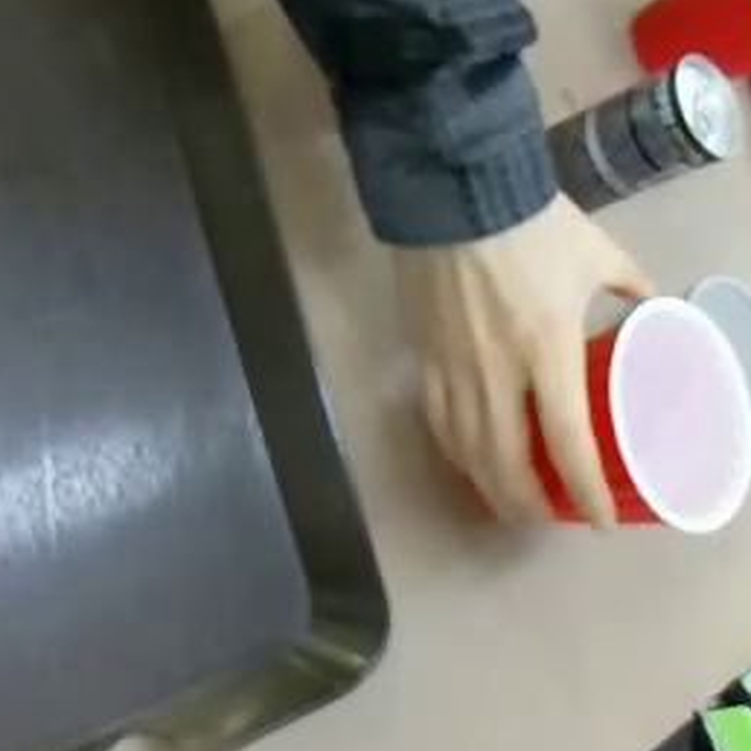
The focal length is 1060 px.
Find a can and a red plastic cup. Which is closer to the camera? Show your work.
Can: pixel (665, 126), depth ≈ 49.2 cm
Red plastic cup: pixel (749, 7), depth ≈ 58.4 cm
Comparison: 49.2 < 58.4
Answer: can
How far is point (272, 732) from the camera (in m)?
0.402
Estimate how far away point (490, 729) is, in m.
0.518
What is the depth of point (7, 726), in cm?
34.9
